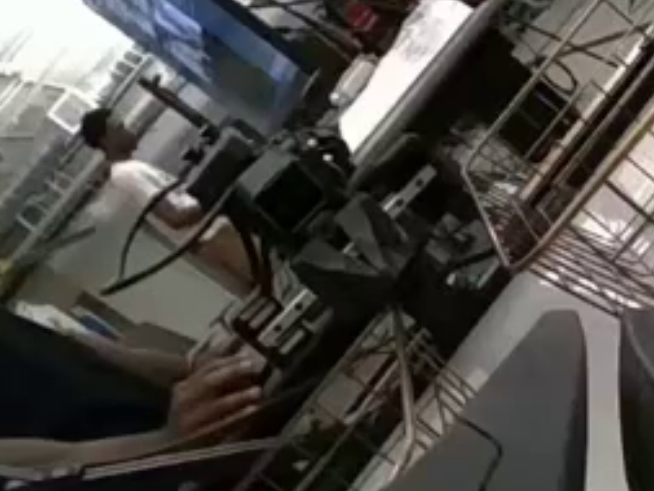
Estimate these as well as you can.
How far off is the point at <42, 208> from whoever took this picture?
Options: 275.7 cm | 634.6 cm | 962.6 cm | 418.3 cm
418.3 cm
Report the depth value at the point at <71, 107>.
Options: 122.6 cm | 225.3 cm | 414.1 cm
414.1 cm
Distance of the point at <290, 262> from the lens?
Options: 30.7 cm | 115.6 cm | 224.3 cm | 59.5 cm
59.5 cm
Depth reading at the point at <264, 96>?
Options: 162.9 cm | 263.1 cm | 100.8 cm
100.8 cm
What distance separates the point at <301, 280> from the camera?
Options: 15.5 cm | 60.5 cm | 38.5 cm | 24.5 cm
60.5 cm
